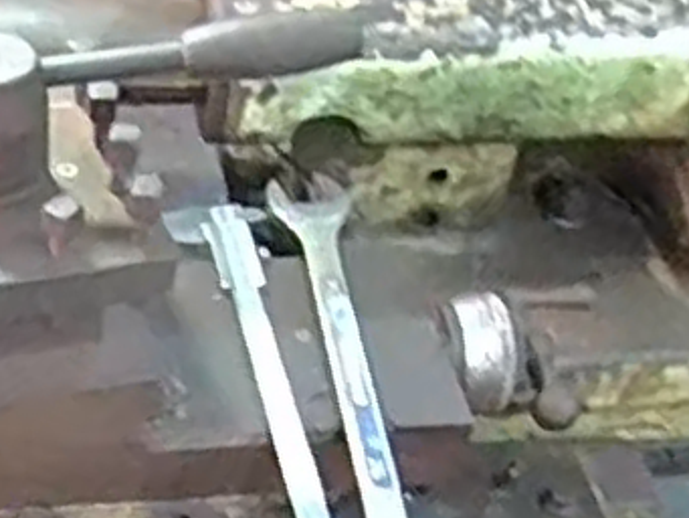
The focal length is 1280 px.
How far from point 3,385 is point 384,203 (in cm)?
35.0

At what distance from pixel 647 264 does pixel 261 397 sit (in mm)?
366

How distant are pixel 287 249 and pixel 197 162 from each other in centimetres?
19.1

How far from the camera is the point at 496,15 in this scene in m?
0.789

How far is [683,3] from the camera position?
82.8cm

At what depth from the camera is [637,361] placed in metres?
0.860

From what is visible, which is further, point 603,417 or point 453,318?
point 603,417

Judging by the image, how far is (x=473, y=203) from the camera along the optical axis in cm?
88.3

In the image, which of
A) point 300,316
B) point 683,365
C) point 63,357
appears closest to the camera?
point 63,357

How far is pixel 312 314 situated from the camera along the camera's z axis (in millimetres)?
715

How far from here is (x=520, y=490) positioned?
31.46 inches

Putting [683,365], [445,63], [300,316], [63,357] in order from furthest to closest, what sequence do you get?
[683,365], [445,63], [300,316], [63,357]

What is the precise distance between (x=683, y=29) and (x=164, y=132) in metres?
0.351

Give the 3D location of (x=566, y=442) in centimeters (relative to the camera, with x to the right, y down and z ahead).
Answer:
(14.4, 12.0, 85.8)

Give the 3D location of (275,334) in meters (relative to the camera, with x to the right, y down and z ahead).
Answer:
(-0.038, 0.042, 0.703)

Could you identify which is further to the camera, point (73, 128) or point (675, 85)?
point (675, 85)

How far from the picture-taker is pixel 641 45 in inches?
32.29

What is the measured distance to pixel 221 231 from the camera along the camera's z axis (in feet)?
2.471

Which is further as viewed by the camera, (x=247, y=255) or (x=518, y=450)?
(x=518, y=450)

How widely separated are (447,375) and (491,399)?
0.035 metres

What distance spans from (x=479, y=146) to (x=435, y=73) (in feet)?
0.287

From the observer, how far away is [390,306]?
2.478ft

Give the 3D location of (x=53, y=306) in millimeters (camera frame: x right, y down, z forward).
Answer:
(-134, 22, 579)
